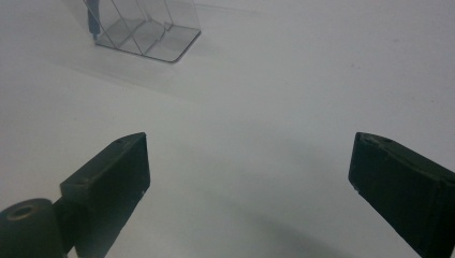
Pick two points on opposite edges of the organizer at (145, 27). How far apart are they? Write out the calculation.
Actual size ≈ 12.7 cm
Edge pixels: (87, 31), (200, 31)
Size in pixels = 200 - 87 = 113 px
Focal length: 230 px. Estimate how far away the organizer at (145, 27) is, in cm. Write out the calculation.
Depth = focal length * actual size / size in pixels = 230 * 12.7 / 113 = 25.8 cm
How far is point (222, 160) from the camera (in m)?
0.17
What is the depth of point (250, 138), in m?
0.18
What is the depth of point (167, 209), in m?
0.16
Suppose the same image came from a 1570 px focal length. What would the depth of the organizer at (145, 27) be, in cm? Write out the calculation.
Depth = focal length * actual size / size in pixels = 1570 * 12.7 / 113 = 176.5 cm
